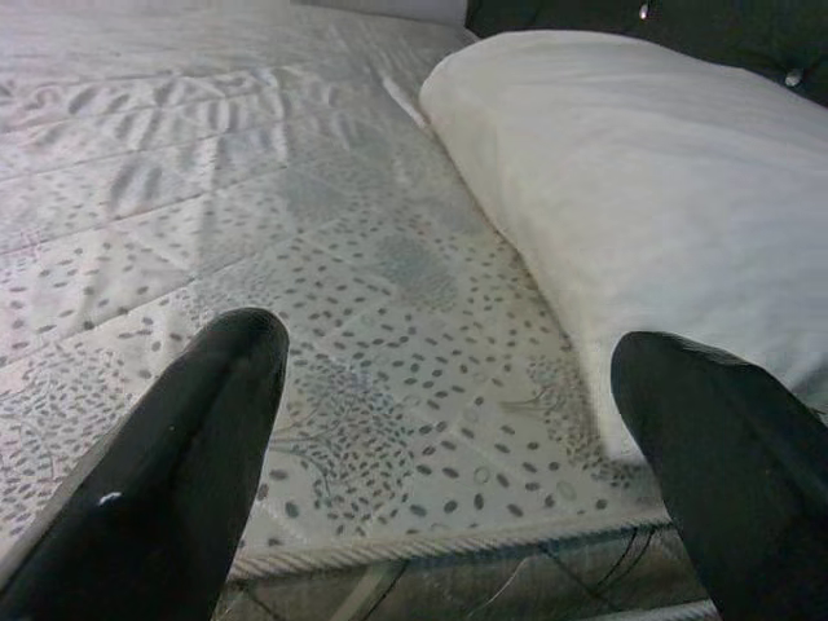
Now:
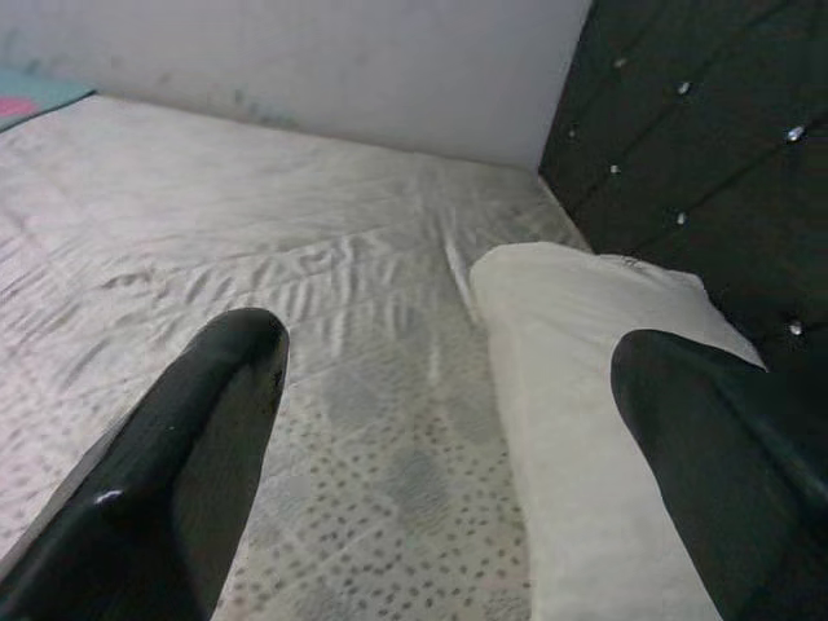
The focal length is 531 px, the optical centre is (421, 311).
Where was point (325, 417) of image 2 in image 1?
[284, 211]
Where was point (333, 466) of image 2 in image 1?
[307, 253]
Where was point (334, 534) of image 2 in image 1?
[327, 313]
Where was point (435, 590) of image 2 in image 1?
[466, 358]
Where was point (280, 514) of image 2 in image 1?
[250, 297]
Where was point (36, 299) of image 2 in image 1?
out of view
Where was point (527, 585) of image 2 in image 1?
[565, 347]
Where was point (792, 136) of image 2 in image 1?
out of view
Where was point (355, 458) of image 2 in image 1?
[332, 246]
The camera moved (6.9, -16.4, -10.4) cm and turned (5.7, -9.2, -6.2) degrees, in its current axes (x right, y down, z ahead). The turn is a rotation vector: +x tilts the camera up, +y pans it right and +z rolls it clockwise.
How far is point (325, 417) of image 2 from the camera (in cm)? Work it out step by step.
In image 1: (284, 211)
Lens distortion: small
Corrected for the turn = (284, 211) rotated by (-5.7, 9.2, 6.2) degrees = (381, 258)
Shift in y = 258 - 417 = -159 px
Pixels from centre = 258 - 311 = -53 px
Depth = (focal length * move down - pixels from centre * move ahead) / shift = (531 * (-16.4) - (-53) * (-10.4)) / (-159) = (-8708.4 - 551.2) / (-159) = -9259.6 / (-159) = 58.2 cm
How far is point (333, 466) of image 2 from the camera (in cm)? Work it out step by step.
In image 1: (307, 253)
Lens distortion: small
Corrected for the turn = (307, 253) rotated by (-5.7, 9.2, 6.2) degrees = (398, 300)
Shift in y = 300 - 466 = -166 px
Pixels from centre = 300 - 311 = -11 px
Depth = (focal length * move down - pixels from centre * move ahead) / shift = (531 * (-16.4) - (-11) * (-10.4)) / (-166) = (-8708.4 - 114.4) / (-166) = -8822.8 / (-166) = 53.1 cm
